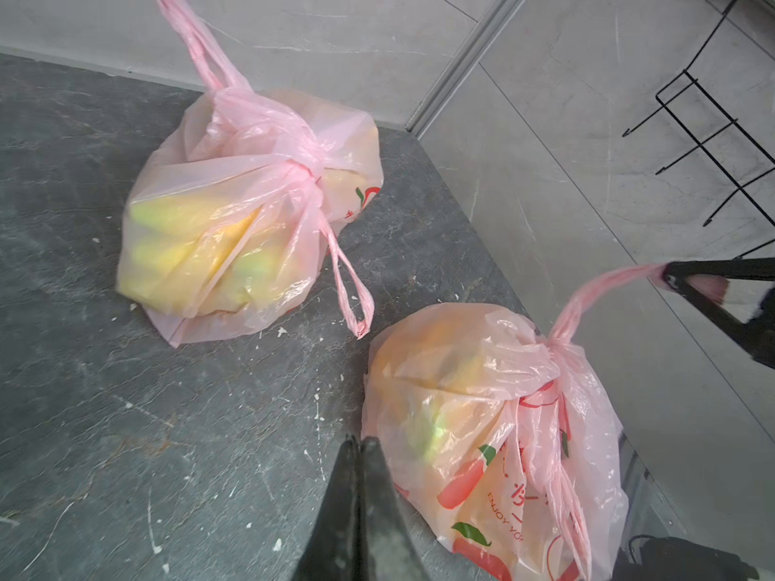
Please say if the plastic bag located at [265, 172] is on the left or right of the tool.
Answer: Left, I think.
Compute the x-y correction (gripper frame, no approach) needed to point the gripper at the bag handle located at [207, 55].
Answer: About 11.9 cm left and 11.8 cm up.
What is the depth gap between the gripper fingertips and the plastic bag located at [265, 172], along the approach direction only?
Answer: 19.0 cm or so.
Please estimate how far the bag handle located at [207, 55] lies ahead of the gripper tips along its pointing axis.
Answer: The bag handle located at [207, 55] is 23.6 cm ahead.
